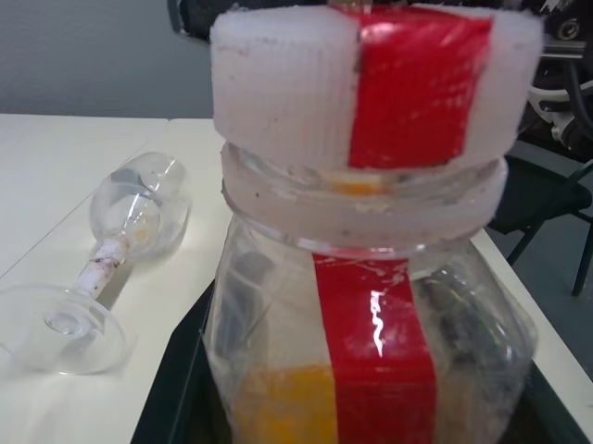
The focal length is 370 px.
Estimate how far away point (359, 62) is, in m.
0.064
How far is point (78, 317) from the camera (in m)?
0.213
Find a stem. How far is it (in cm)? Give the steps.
Position in the image: (95, 277)
Opposite edges: (91, 258), (113, 274)
Size in the image = √((113 - 91)² + (274 - 258)²) = 27 px
True size ≈ 1.8 cm
Depth = focal length × true size / size in the image = 370 × 1.8 / 27 = 24.7 cm
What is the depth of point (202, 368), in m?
0.063
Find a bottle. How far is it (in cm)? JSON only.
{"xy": [409, 108], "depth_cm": 6.7}
